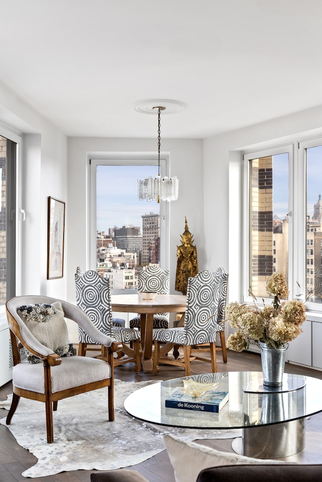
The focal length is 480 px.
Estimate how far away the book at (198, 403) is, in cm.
243.6
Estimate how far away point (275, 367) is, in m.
2.799
